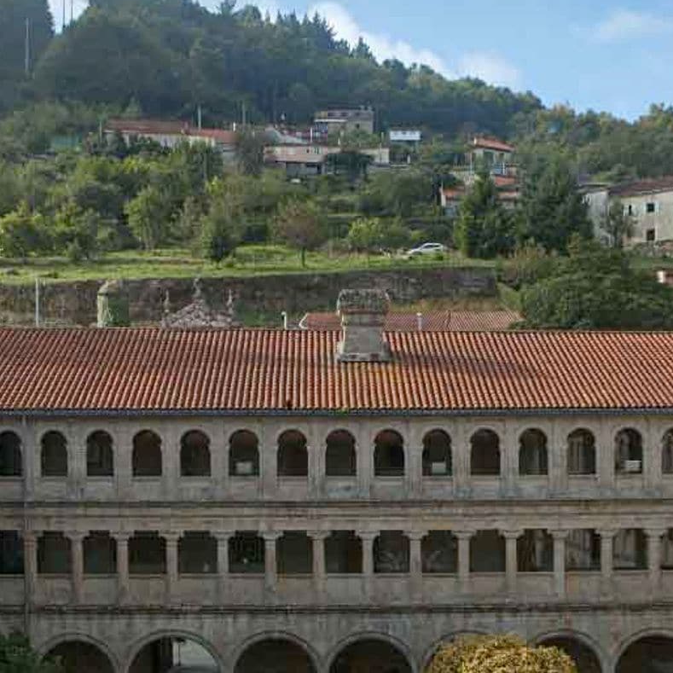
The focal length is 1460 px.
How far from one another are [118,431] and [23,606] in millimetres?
6141

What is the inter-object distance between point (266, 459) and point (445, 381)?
6161 millimetres

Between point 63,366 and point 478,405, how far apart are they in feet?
43.6

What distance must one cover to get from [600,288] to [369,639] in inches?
1492

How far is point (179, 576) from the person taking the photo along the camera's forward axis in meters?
44.8

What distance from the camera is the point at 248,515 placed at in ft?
146

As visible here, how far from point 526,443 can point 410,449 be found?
4.11 metres

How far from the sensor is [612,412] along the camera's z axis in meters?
44.2

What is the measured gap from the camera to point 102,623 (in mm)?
44537

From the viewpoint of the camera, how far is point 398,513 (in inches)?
1756

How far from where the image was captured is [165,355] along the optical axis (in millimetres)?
47501

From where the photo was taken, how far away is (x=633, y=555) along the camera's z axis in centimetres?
4695

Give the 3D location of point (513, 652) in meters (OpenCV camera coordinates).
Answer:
(5.04, 8.97, 41.25)

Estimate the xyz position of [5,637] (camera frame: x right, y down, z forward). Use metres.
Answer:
(-8.35, 7.60, 36.77)

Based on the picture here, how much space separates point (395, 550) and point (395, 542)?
0.79ft

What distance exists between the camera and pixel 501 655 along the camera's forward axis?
4100 cm

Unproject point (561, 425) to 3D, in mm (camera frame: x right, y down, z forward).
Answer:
(6902, 2718, 44680)

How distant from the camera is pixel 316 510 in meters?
44.6
